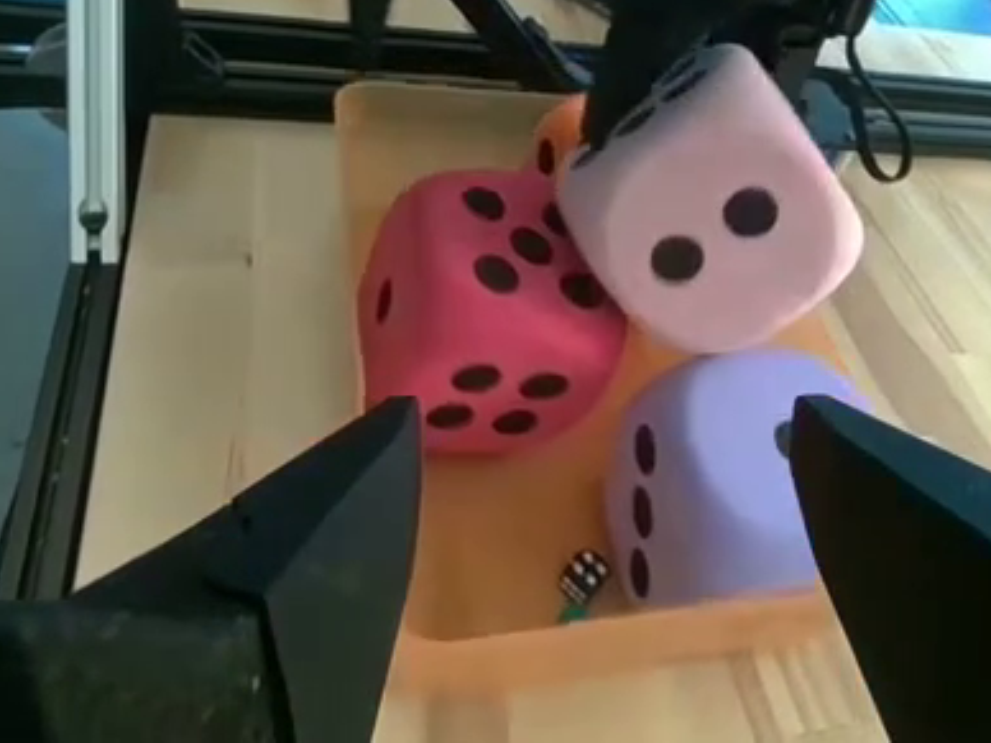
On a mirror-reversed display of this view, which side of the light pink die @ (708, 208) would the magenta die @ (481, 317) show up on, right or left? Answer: right
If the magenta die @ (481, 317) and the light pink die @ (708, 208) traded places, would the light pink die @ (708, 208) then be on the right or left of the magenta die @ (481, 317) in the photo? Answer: left
